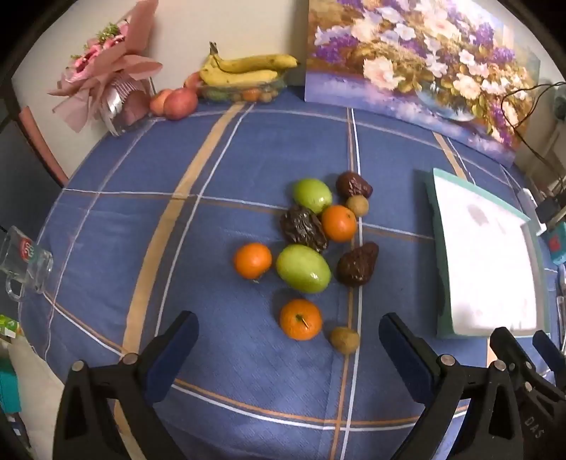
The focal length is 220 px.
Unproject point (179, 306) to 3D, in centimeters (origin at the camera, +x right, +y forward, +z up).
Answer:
(-10.3, 18.5, -5.5)

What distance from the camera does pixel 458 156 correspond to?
0.835 feet

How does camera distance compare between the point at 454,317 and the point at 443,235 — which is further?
the point at 443,235

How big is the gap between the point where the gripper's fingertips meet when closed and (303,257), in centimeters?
4.8

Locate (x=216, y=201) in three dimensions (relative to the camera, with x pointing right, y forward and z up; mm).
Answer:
(-78, 230, 52)

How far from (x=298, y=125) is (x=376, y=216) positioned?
0.175m

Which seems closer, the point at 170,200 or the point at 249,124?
the point at 170,200

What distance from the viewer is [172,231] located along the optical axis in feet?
0.716

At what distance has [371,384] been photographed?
0.492 ft

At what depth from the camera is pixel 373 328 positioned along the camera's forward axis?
0.560 ft

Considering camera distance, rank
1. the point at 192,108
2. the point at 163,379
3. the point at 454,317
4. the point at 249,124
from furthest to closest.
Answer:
1. the point at 192,108
2. the point at 249,124
3. the point at 454,317
4. the point at 163,379

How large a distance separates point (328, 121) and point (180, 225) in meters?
0.251

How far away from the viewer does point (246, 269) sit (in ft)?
0.572

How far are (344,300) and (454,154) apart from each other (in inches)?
12.37

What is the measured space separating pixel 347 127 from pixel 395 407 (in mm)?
345

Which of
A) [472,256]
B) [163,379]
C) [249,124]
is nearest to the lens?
[163,379]

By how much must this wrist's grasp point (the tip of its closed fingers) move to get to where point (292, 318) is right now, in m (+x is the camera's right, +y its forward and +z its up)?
(0.004, 0.024, -0.017)

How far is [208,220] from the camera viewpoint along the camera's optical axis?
0.725 ft

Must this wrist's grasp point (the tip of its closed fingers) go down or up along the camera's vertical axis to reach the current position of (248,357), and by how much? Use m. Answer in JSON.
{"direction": "down", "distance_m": 0.058}

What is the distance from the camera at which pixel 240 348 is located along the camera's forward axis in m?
0.169

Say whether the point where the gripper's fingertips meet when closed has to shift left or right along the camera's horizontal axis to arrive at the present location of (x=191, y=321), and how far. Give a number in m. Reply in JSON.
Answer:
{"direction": "left", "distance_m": 0.045}

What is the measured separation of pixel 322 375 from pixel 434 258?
163 millimetres

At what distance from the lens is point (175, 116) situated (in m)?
0.306

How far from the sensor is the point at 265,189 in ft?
0.765

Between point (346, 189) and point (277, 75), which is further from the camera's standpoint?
point (277, 75)

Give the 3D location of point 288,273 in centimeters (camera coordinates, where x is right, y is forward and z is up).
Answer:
(0.2, 17.0, -1.9)

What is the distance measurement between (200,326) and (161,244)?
0.103m
